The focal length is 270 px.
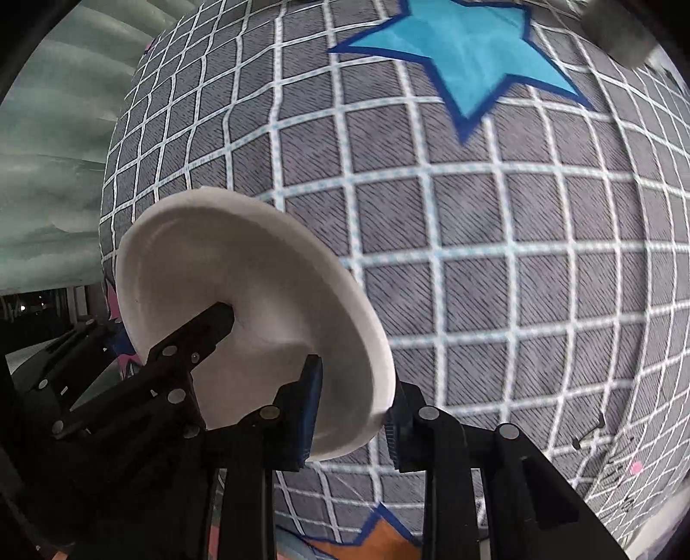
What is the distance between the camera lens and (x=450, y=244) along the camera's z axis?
10.2 centimetres

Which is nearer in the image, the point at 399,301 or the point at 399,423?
the point at 399,423

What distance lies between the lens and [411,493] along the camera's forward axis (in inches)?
4.77

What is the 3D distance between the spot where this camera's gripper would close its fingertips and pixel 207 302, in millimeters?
84

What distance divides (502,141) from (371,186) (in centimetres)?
6.6

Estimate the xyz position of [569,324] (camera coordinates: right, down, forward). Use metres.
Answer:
(0.106, 0.016, 0.090)

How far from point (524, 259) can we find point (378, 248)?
64mm

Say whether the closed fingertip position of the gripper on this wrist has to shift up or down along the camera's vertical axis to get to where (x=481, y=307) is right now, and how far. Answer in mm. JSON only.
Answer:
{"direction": "up", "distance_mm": 29}

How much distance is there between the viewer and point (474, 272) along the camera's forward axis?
0.330 feet

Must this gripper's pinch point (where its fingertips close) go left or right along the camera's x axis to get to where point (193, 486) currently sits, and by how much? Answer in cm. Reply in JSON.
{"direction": "left", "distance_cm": 3.9}

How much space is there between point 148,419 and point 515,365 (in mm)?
149

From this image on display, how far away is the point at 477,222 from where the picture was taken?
0.10m

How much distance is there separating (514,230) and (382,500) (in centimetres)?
16.8

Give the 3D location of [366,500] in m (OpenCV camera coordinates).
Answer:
(0.015, 0.135, 0.130)

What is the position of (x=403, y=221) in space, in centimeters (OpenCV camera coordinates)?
(2.5, -2.9, 10.6)

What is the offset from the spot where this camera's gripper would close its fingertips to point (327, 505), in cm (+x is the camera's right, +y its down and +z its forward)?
(-1.2, 11.4, 1.0)

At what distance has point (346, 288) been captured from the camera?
3.54 inches

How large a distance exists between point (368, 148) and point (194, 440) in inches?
5.13

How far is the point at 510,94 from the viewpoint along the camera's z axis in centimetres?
8.2

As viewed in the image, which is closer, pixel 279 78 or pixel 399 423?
pixel 399 423

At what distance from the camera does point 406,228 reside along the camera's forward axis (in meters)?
0.11

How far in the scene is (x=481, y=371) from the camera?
0.345 ft

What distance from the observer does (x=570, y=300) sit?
0.09 metres

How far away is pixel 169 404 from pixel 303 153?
0.12 m
